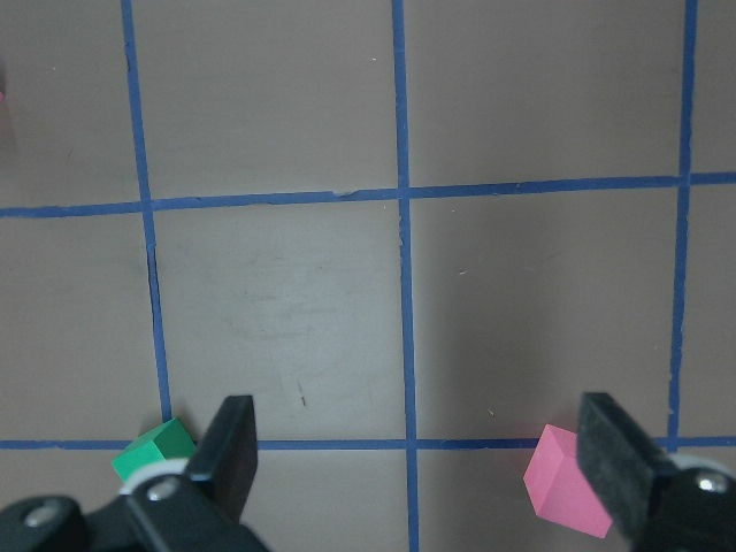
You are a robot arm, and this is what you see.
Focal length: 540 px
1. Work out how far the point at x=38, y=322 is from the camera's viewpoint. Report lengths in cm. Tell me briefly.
The camera sees the point at x=38, y=322 at a depth of 52.3 centimeters.
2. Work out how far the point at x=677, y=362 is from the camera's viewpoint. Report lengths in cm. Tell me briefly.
The camera sees the point at x=677, y=362 at a depth of 48.1 centimeters.
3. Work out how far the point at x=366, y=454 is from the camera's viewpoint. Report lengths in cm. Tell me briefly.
The camera sees the point at x=366, y=454 at a depth of 51.8 centimeters.
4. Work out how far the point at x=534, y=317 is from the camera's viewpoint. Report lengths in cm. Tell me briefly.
The camera sees the point at x=534, y=317 at a depth of 48.5 centimeters.
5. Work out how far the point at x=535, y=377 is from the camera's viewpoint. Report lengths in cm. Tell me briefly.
The camera sees the point at x=535, y=377 at a depth of 49.3 centimeters.
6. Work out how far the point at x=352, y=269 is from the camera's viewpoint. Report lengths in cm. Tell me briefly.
The camera sees the point at x=352, y=269 at a depth of 49.1 centimeters.
